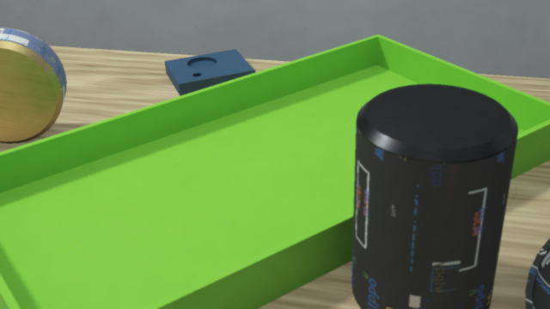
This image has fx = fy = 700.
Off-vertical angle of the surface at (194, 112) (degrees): 0°
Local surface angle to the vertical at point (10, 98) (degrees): 0°
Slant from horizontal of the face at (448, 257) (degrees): 90°
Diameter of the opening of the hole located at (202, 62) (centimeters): 3 centimetres
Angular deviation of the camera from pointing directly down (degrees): 60°
